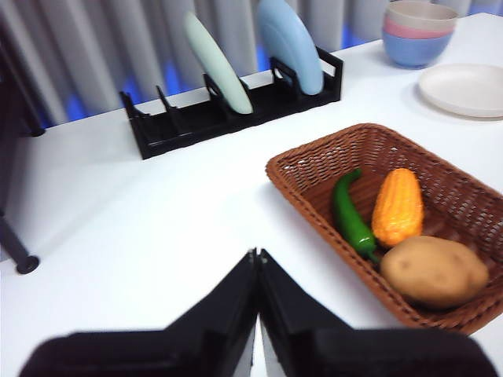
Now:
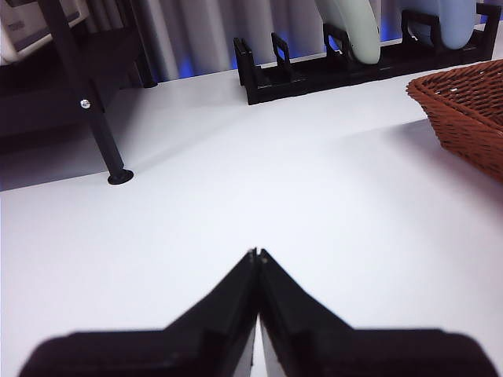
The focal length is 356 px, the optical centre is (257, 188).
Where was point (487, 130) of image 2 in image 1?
[313, 220]
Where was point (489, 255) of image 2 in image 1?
hidden
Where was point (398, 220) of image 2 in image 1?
hidden
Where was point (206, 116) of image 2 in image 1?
[102, 176]
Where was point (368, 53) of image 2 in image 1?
[242, 108]
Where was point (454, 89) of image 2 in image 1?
[302, 161]
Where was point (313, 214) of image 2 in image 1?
[202, 287]
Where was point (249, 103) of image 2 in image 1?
[142, 157]
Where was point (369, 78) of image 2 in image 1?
[247, 125]
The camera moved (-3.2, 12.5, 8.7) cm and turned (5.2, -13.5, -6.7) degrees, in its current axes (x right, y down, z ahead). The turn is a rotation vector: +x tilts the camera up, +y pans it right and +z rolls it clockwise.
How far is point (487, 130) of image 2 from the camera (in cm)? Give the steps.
In image 1: (313, 220)
Lens distortion: small
Without the rotation = (313, 220) rotated by (-5.2, 13.5, 6.7) degrees = (399, 268)
Parallax in y = 268 - 130 = 138 px
Pixels from centre = 268 - 188 = 80 px
Depth = (focal length * move down - pixels from centre * move ahead) / parallax = (356 * 12.5 - 80 * 8.7) / 138 = (4450 - 696) / 138 = 3754 / 138 = 27.2 cm
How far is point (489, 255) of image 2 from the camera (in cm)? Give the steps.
In image 1: hidden, so can't triangulate
Estimated depth ~ 25.4 cm
